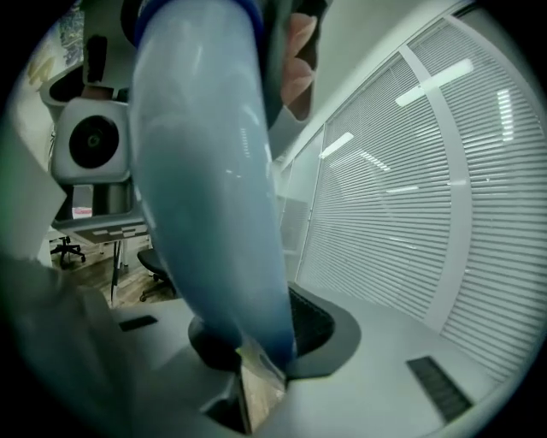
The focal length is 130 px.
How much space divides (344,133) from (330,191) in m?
0.594

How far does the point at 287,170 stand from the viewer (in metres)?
2.924

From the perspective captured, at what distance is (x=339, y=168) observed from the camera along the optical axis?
3.439 ft

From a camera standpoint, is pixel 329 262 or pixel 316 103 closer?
pixel 329 262

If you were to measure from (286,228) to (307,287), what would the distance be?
1132 mm

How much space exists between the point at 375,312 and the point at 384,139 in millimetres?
1014

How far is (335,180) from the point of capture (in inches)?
42.95

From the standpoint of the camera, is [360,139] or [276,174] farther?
[276,174]

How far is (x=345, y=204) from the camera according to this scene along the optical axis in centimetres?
91.6

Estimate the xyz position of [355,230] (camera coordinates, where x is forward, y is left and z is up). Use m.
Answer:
(0.784, -0.525, -0.064)

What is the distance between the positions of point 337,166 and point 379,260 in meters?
0.889

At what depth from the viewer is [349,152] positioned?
0.938 m

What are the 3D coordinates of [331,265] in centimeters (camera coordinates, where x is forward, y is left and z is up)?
(94.7, -43.3, -35.2)

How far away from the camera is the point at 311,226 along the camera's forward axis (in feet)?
4.571

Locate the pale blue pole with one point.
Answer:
(214,189)

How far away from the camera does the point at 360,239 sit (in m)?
0.727

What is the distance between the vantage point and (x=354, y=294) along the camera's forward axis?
26.01 inches

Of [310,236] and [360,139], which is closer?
[360,139]
